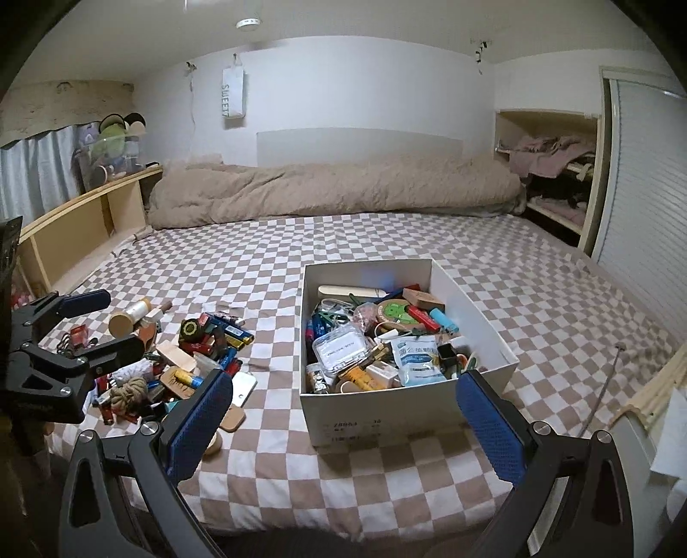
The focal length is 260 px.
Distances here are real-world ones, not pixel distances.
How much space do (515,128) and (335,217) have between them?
131.6 cm

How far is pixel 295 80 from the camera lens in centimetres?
103.4

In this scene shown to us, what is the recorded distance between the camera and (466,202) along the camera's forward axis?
3.540 feet

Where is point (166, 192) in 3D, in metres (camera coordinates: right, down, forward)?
(-0.880, -0.503, 1.012)

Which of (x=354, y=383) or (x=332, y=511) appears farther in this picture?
(x=354, y=383)

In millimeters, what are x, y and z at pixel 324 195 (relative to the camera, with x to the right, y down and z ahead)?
(-92, -436, 1101)

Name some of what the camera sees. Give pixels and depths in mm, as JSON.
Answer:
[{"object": "checked bed", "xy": [387, 241], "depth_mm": 891}]

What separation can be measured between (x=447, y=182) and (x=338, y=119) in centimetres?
66.0

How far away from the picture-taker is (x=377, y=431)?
0.962ft

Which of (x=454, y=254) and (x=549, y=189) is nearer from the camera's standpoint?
(x=454, y=254)

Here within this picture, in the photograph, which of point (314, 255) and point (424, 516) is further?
point (314, 255)

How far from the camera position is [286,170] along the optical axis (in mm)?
1174

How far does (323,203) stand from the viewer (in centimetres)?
110.0

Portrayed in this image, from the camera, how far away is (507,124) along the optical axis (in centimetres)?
115.7

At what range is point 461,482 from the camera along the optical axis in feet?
0.77

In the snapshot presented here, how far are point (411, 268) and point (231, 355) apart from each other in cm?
38.7

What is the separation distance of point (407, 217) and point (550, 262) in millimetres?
627

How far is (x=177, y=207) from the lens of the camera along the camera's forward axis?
1024 mm
